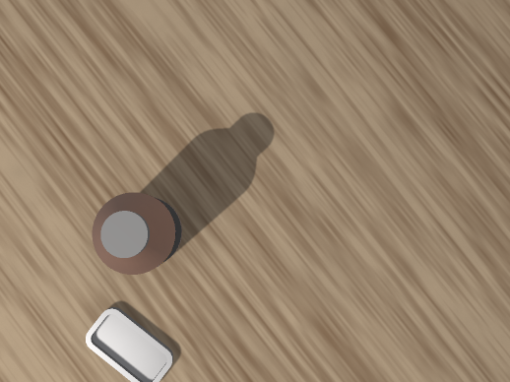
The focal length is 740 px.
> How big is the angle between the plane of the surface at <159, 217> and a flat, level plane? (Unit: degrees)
63 degrees
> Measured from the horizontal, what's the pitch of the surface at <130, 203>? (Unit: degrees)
63 degrees
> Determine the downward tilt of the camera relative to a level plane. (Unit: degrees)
86 degrees
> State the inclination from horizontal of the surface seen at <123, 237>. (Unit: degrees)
0 degrees
